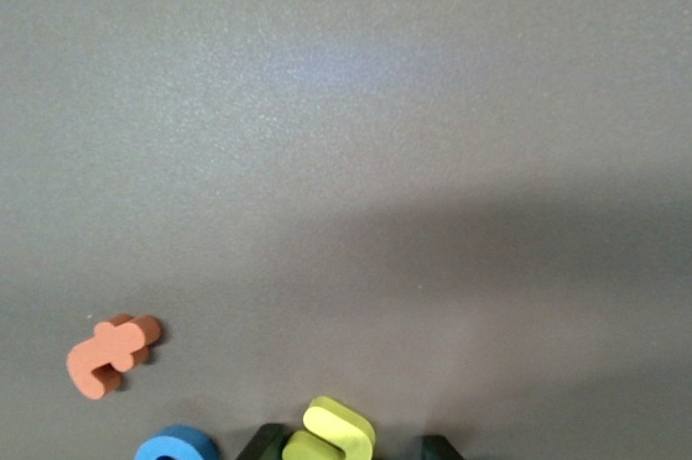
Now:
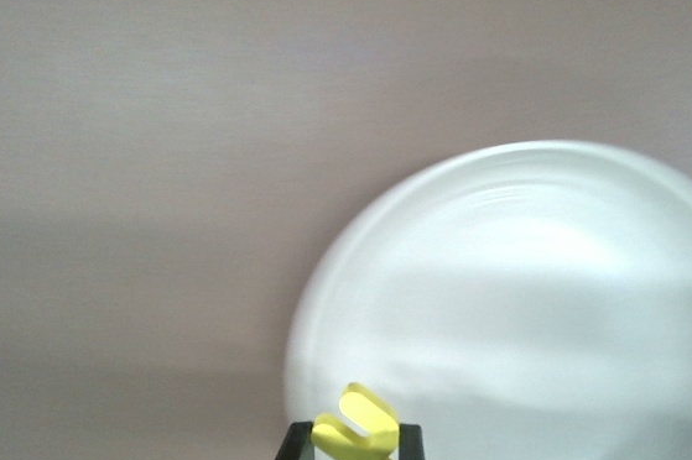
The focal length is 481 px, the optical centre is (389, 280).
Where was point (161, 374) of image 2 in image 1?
[622, 214]
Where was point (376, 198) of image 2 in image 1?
out of view
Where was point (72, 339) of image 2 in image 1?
[454, 198]
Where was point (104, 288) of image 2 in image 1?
[496, 87]
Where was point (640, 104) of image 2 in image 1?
out of view
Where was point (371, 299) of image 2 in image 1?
out of view
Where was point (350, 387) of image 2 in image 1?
moved
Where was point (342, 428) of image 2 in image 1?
moved
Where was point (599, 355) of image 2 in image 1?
out of view
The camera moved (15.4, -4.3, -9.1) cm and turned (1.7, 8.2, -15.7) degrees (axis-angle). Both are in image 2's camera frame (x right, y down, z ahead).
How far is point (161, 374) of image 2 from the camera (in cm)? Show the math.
Match in image 1: (622, 214)
Lens distortion: small
With the camera's turn undone = (622, 214) rotated by (-1.7, -8.2, 15.7) degrees = (549, 284)
Disparity in x = 549 - 161 = 388 px
Pixels from centre = 549 - 389 = 160 px
Depth = (focal length * move right - pixels from centre * move ahead) / disparity = (481 * 15.4 - 160 * (-9.1)) / 388 = (7407.4 - (-1456)) / 388 = 8863.4 / 388 = 22.8 cm
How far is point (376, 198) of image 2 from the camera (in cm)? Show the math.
Match in image 1: out of view, so can't triangulate
Estimated depth ≈ 21.1 cm
